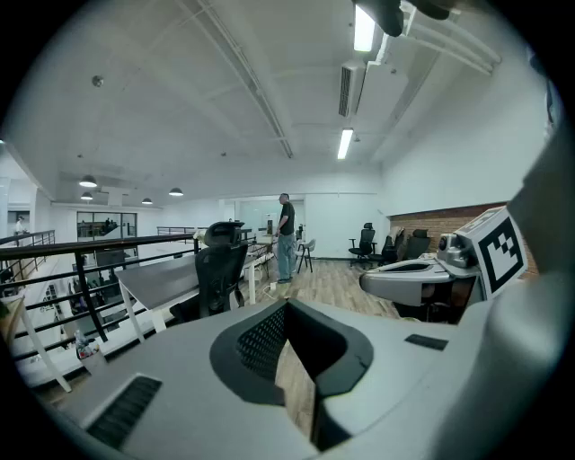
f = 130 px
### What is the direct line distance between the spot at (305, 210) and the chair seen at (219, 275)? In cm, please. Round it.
Just about 360 centimeters.

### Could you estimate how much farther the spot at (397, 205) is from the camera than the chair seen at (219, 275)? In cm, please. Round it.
Looks like 201 centimeters.

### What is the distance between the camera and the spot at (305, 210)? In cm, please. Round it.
About 420 centimeters from the camera.

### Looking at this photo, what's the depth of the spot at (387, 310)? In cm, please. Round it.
144 centimeters, roughly.

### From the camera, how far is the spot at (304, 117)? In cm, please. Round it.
It's about 238 centimeters away.

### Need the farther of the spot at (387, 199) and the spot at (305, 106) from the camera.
The spot at (387, 199) is deeper.

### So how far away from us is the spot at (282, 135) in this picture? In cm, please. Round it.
I'd say 287 centimeters.

